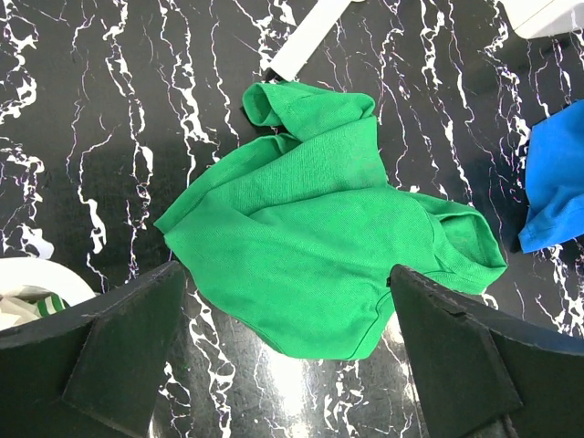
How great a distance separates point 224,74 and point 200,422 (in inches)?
14.24

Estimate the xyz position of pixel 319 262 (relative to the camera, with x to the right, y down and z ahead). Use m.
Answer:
(0.025, 0.038, 0.340)

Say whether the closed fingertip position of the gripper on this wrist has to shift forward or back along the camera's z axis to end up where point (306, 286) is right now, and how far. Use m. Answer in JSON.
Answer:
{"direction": "forward", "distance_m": 0.192}

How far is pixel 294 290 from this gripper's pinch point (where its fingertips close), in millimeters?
196

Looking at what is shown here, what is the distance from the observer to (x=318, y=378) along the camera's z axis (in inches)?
14.83

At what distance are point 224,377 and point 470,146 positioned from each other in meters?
0.413

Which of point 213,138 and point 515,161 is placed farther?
point 515,161

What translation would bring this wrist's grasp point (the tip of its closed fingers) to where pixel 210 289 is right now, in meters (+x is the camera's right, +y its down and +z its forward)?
(-0.075, 0.043, 0.179)

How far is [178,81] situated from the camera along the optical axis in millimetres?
378

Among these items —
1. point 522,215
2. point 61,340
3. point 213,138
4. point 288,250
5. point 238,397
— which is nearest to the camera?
point 61,340

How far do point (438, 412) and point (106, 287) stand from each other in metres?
0.321

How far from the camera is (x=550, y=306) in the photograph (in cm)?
46.9

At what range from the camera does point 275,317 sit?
344mm

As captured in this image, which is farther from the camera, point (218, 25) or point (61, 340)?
point (218, 25)

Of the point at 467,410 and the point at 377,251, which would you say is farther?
the point at 377,251

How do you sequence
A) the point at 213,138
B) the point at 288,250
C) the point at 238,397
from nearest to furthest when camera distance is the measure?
the point at 288,250 → the point at 238,397 → the point at 213,138

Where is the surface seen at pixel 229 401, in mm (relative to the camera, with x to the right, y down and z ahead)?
(-63, 178, 351)

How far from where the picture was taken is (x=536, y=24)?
0.495 metres

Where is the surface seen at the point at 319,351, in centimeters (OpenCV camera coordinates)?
(2.7, 13.1, 35.9)

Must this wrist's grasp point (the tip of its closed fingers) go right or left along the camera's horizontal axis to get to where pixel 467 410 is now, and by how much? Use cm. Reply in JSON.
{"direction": "right", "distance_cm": 4.4}

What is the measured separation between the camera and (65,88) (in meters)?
0.348

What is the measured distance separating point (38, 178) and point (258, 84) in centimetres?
23.0

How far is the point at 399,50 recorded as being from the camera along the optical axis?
458 mm

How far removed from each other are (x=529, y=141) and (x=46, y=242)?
1.972 ft

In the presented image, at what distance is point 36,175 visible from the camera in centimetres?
33.2

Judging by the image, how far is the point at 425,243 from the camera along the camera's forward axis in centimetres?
37.4

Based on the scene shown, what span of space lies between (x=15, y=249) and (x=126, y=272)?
9.7 centimetres
